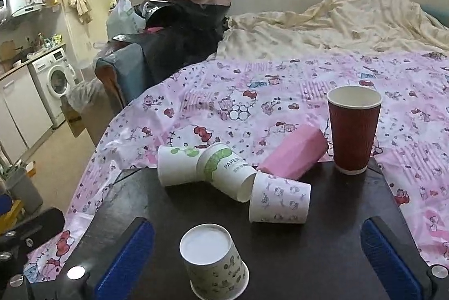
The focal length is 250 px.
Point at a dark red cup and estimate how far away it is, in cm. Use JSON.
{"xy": [354, 107], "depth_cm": 32.5}
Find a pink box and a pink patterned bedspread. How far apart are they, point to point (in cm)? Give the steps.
Pink box: at (304, 146), depth: about 38.8 cm
Pink patterned bedspread: at (441, 162), depth: about 35.8 cm
Gap across the image: about 25.3 cm
Depth gap = 38.8 - 35.8 = 3.0 cm
Distance = sqrt(gap across the image^2 + depth gap^2) = sqrt(25.3^2 + 3.0^2) = 25.5 cm
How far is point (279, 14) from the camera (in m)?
1.482
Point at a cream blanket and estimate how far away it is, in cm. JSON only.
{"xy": [370, 22], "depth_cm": 123.6}
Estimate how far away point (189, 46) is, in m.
1.144
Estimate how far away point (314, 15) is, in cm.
136.8
